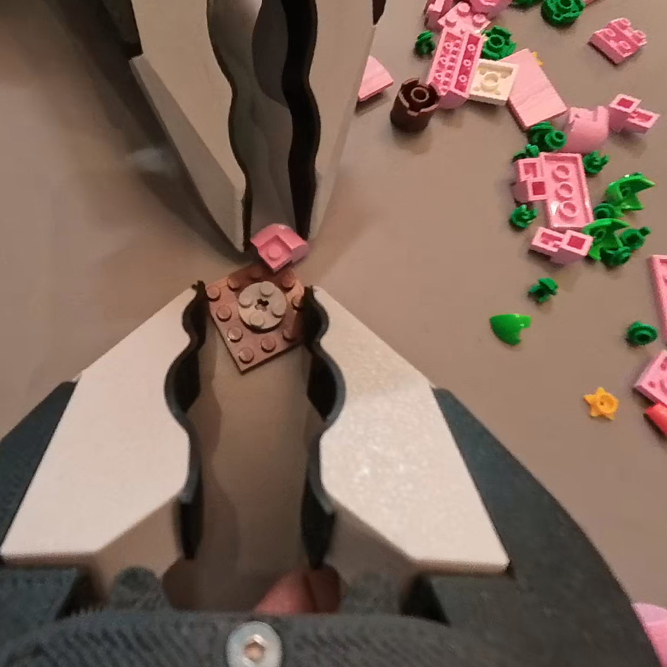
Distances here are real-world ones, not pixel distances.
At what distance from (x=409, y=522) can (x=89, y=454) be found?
0.170 ft

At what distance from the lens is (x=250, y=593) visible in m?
0.132

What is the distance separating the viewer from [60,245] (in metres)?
0.150

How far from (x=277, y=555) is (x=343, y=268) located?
9.6 cm

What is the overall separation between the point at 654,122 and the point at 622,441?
0.121 meters

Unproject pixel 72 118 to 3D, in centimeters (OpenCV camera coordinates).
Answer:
(-10.1, -8.3, 16.4)

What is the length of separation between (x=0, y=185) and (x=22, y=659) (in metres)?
0.166

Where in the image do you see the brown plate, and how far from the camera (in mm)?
(257, 319), 150 mm

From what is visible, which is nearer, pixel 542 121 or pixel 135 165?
pixel 135 165

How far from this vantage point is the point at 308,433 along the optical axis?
149mm

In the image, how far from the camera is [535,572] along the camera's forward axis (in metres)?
0.067

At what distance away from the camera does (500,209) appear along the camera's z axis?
0.186m

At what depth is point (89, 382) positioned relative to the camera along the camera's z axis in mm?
86

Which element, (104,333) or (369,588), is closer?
(369,588)

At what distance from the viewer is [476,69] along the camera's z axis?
197mm

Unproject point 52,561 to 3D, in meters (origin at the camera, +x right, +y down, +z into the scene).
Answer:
(-0.038, 0.031, 0.057)

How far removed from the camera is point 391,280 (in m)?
0.169
